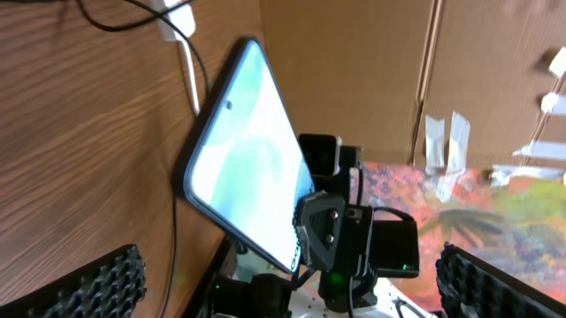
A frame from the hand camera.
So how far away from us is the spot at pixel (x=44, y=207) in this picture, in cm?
Looks like 26.4 centimetres.
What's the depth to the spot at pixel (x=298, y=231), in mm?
Approximately 204 millimetres.
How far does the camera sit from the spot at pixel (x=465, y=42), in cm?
Roughly 70.2 centimetres.
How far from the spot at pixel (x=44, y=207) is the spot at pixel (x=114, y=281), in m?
About 0.253 metres.
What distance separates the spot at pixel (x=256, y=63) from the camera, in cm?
Around 12.1 centimetres.
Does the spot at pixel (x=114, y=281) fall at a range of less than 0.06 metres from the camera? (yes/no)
No
